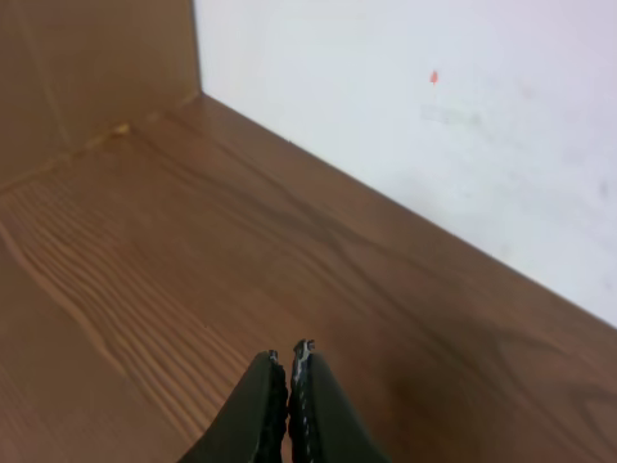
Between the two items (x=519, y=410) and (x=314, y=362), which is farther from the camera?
(x=519, y=410)

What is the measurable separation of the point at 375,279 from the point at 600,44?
0.273 metres

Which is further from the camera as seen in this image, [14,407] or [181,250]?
[181,250]

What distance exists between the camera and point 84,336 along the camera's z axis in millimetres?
368

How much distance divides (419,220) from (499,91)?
0.174 metres

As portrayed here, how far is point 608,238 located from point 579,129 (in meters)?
0.110

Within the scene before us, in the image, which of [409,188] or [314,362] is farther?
[409,188]

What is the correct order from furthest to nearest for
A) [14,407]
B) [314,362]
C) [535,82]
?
[535,82], [14,407], [314,362]

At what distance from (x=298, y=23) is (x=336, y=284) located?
29.5 centimetres

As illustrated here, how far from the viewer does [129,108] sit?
21.78 inches

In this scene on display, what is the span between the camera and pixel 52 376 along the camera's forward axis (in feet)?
1.124

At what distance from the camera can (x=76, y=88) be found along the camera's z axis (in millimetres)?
482

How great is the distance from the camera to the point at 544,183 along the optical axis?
40.1 centimetres

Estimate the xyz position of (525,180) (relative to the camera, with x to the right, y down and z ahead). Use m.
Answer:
(0.210, -0.049, 0.412)

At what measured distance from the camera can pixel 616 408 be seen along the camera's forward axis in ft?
1.240

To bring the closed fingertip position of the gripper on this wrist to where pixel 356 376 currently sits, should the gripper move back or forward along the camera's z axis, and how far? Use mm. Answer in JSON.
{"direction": "forward", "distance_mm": 277}

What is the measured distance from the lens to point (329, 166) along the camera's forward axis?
1.831 ft

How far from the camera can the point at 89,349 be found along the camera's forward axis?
1.187 ft

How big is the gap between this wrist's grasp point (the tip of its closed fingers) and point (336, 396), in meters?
0.025

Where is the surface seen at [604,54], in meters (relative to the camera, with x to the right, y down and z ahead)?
(0.225, -0.134, 0.323)

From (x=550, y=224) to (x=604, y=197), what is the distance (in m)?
0.054

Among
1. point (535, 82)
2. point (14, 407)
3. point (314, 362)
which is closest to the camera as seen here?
point (314, 362)

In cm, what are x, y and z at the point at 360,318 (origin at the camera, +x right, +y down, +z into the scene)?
(5.0, 8.5, 41.2)

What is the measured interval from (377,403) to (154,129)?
1.496ft

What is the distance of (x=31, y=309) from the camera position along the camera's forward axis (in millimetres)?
380

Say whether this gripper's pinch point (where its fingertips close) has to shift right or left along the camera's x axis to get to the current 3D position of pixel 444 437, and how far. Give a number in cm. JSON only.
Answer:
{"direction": "right", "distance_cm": 11.6}

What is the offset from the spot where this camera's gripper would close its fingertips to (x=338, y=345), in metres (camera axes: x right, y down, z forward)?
(0.032, 0.072, 0.295)
